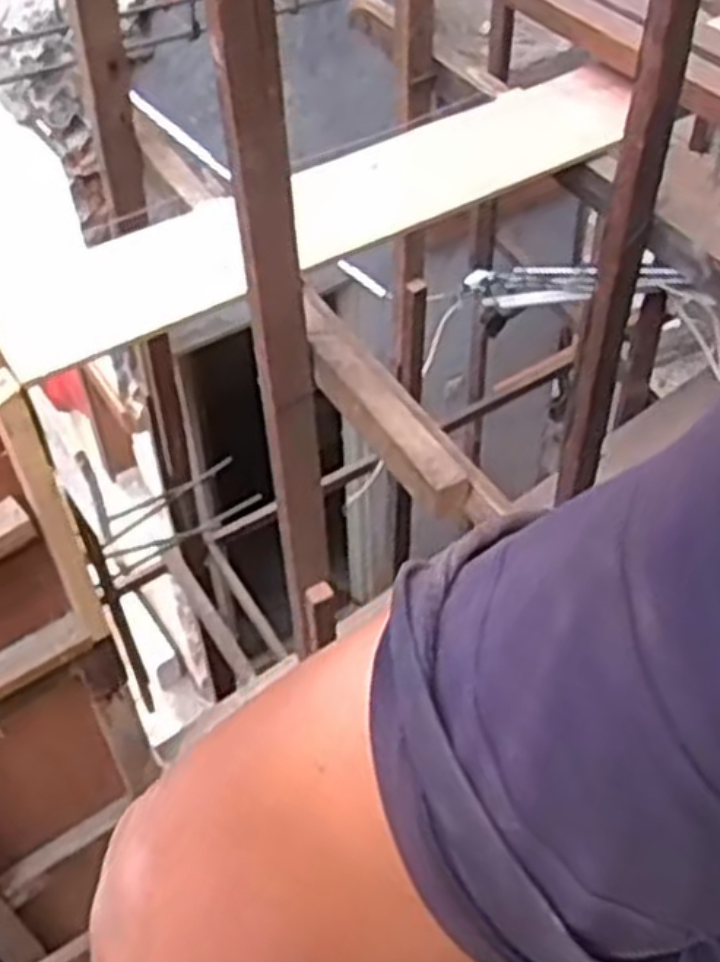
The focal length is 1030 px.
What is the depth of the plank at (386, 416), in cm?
128.0
